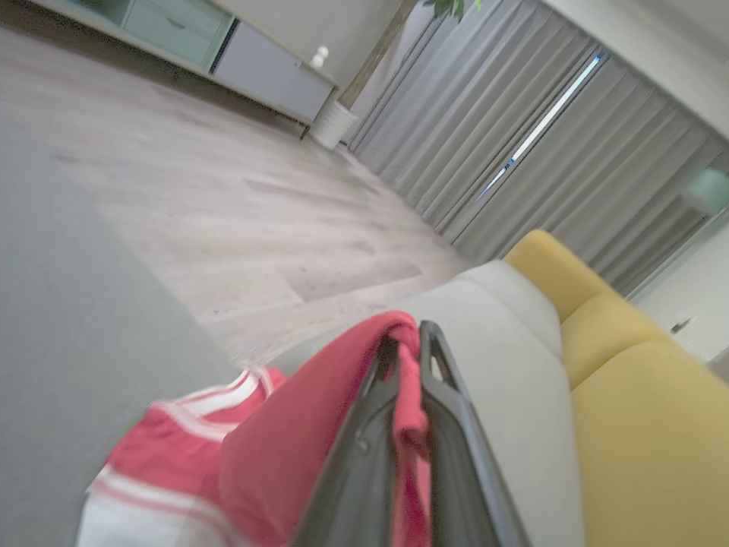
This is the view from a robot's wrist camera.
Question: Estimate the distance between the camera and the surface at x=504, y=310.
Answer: Around 1.30 m.

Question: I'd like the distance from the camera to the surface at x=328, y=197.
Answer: Roughly 2.33 m from the viewpoint.

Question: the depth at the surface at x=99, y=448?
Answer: Roughly 0.25 m from the viewpoint.

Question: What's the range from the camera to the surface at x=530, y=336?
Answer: 1.25 m from the camera.

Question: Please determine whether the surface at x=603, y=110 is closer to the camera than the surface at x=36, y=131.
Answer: no

